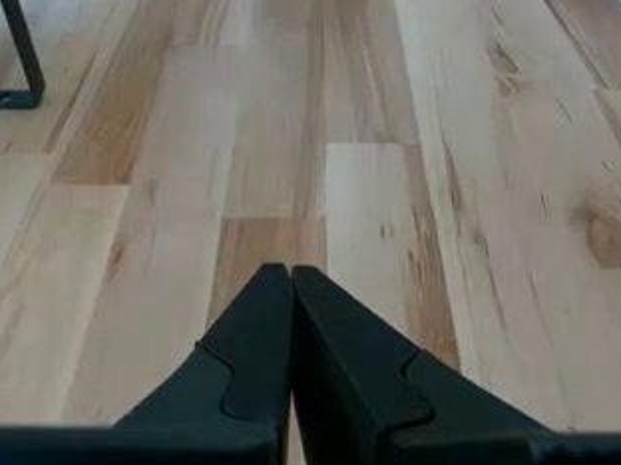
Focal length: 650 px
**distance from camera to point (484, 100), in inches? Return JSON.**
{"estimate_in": 12.6}

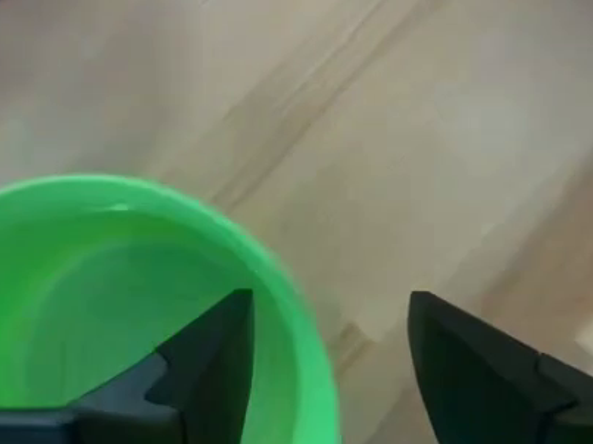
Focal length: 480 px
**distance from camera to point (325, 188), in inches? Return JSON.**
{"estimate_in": 6.0}

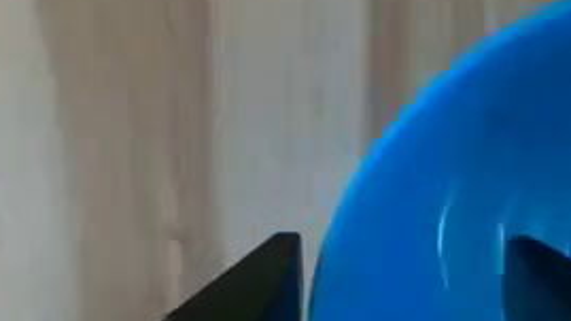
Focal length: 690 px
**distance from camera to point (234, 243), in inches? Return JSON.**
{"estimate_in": 5.9}

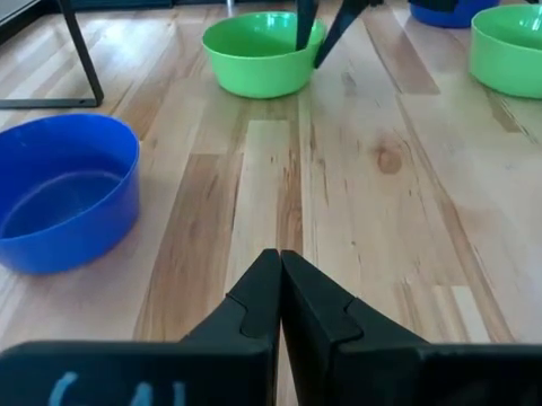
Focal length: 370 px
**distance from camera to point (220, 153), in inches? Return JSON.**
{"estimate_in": 11.2}

